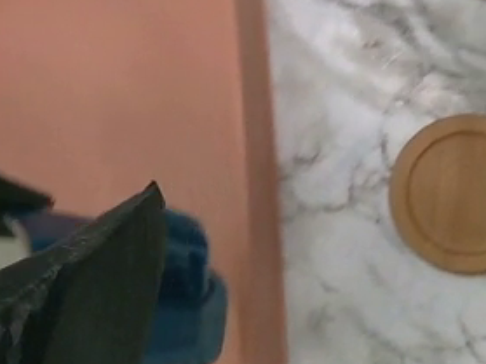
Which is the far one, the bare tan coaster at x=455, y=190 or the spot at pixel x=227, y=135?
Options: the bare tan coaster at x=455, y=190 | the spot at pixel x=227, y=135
the spot at pixel x=227, y=135
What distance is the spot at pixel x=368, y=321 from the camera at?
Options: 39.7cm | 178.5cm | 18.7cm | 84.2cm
39.7cm
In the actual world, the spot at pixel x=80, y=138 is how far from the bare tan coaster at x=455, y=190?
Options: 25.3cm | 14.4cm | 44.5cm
25.3cm
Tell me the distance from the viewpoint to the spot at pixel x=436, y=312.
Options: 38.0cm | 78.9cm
38.0cm
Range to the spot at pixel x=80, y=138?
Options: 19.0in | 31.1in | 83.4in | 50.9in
19.0in
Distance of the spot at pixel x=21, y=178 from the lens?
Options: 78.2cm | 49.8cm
49.8cm
